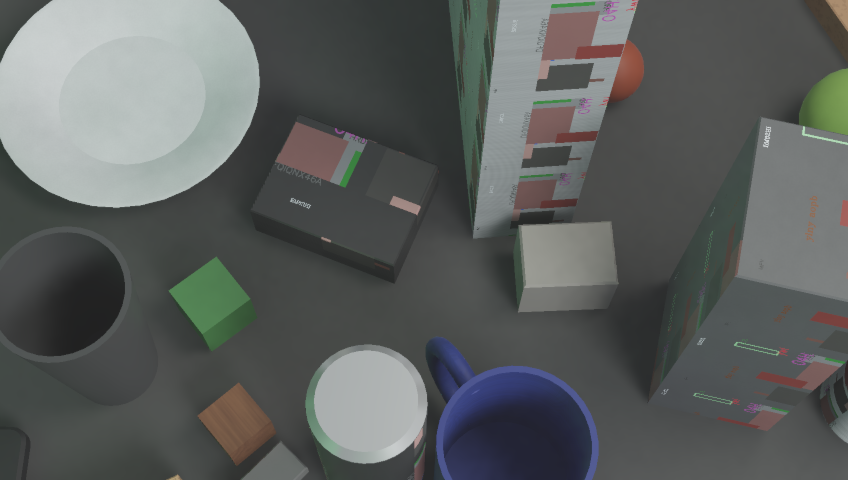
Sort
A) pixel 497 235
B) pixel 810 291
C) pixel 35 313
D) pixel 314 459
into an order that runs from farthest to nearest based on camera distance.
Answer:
pixel 497 235 → pixel 314 459 → pixel 35 313 → pixel 810 291

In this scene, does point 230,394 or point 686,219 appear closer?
point 230,394

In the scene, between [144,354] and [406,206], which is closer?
[144,354]

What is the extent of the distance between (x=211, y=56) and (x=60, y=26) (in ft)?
0.31

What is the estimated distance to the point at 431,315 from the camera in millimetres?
680

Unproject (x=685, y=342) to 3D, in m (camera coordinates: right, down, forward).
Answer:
(0.123, 0.048, 0.572)

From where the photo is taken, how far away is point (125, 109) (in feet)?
2.38

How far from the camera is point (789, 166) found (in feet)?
1.64

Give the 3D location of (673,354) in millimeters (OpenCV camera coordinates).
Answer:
(124, 57, 603)

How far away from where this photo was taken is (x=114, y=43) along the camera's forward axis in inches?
29.18

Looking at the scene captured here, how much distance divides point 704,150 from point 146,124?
0.33 metres

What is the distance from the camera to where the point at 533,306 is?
0.67 m

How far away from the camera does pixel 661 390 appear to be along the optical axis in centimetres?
63.5

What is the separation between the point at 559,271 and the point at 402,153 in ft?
0.38

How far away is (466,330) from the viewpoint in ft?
2.22

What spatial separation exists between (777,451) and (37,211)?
0.44 meters

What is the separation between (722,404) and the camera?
63.2 cm

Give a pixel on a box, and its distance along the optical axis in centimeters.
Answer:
(761,283), 48.0 centimeters
